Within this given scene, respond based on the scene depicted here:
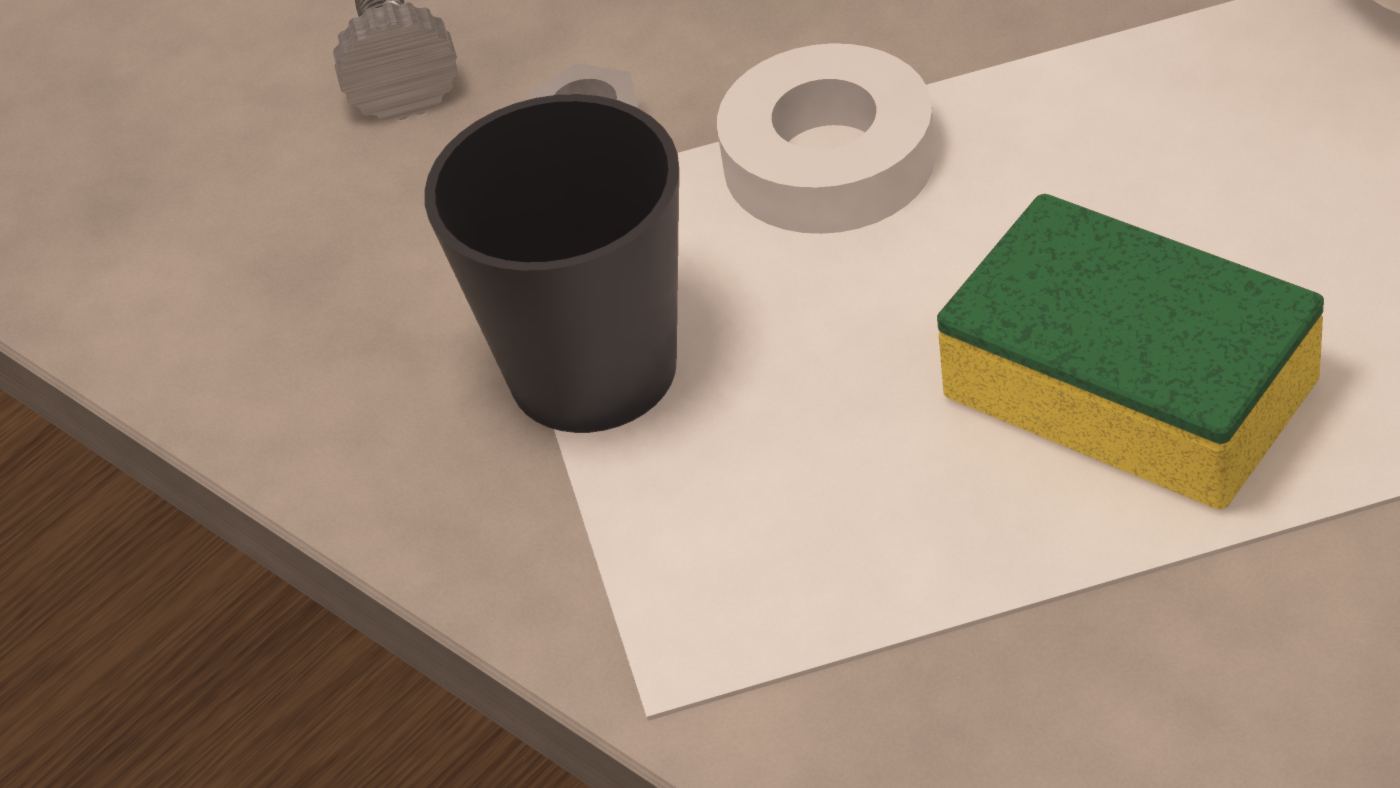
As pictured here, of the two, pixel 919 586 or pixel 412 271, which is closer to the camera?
pixel 919 586

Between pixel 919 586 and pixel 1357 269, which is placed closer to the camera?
pixel 919 586

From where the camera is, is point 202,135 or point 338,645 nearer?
point 202,135

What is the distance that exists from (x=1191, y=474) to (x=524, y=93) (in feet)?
0.900

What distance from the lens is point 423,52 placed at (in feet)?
2.899

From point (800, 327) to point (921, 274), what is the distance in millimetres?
40

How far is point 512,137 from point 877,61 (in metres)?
0.136

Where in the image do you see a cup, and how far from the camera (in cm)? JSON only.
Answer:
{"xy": [561, 205], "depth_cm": 79.9}

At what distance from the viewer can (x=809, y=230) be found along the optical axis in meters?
0.838

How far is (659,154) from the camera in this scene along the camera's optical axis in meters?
0.765

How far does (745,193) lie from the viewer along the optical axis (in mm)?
842

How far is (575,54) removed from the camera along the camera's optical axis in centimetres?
91.2

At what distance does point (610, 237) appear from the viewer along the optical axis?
2.638ft

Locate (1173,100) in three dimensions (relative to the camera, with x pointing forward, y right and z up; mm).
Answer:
(859, 146, 90)

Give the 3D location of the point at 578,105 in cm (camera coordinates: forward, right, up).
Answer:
(77.7, -3.4, 8.0)

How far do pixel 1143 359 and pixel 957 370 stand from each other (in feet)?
0.182

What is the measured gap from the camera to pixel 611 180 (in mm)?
790

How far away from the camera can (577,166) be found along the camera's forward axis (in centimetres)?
79.1

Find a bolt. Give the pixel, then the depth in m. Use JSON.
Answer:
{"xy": [394, 59], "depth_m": 0.883}
